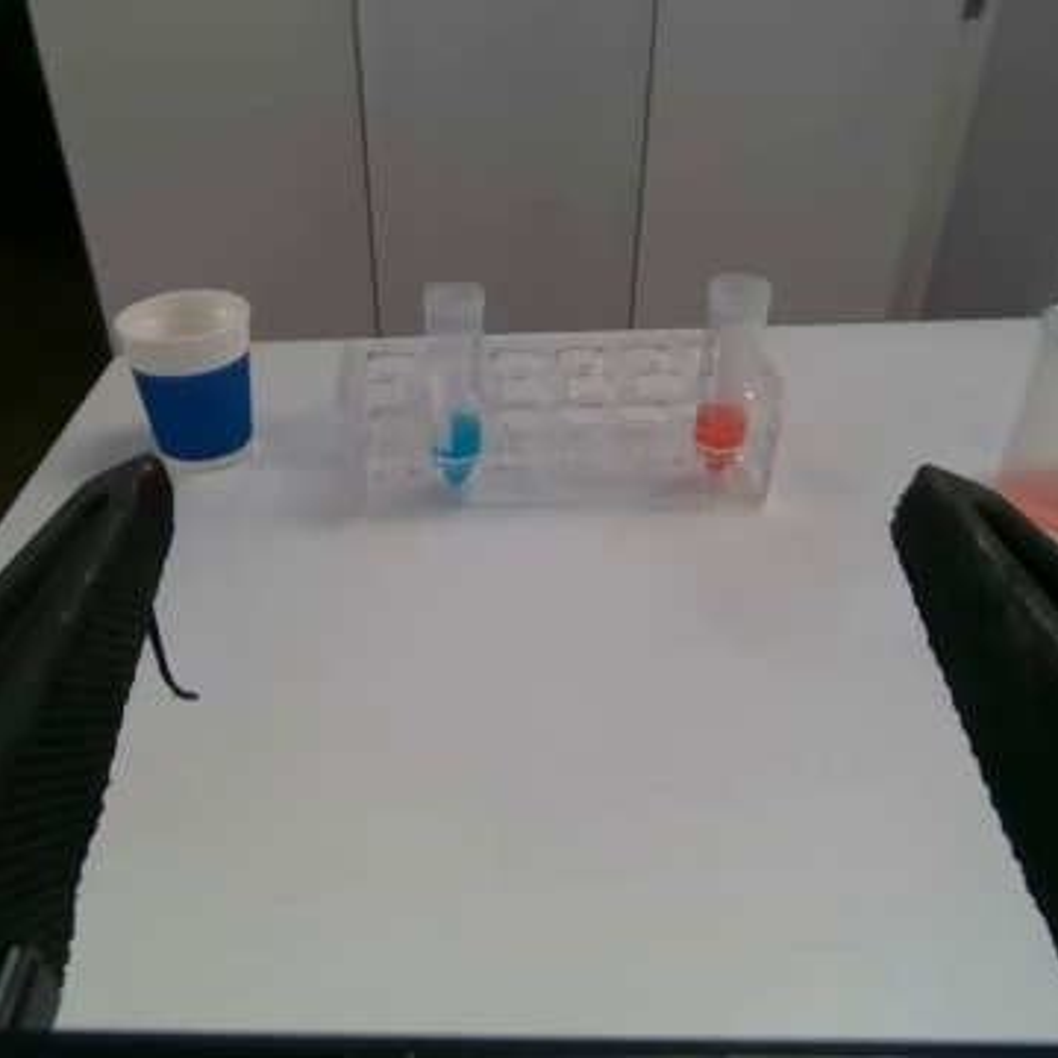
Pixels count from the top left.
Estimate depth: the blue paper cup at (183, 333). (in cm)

About 57.6 centimetres

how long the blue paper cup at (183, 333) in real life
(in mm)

About 105 millimetres

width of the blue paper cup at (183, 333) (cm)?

About 6.3 centimetres

